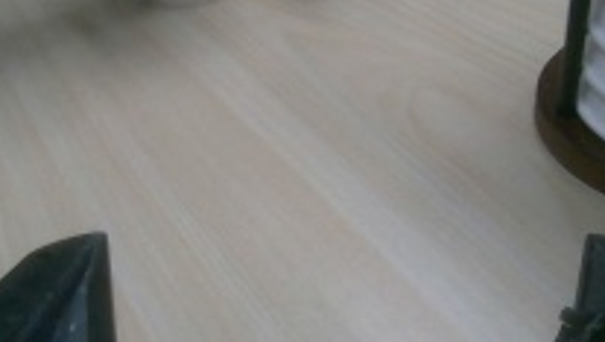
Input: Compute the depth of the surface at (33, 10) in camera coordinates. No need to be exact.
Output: The surface at (33, 10) is at a depth of 0.41 m.
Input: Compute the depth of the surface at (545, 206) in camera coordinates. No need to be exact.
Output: The surface at (545, 206) is at a depth of 0.22 m.
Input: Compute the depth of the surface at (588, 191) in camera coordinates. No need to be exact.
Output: The surface at (588, 191) is at a depth of 0.22 m.
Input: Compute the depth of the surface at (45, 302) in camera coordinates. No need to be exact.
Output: The surface at (45, 302) is at a depth of 0.07 m.
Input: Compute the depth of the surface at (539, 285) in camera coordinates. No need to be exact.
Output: The surface at (539, 285) is at a depth of 0.20 m.
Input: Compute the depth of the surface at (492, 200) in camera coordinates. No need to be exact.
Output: The surface at (492, 200) is at a depth of 0.23 m.
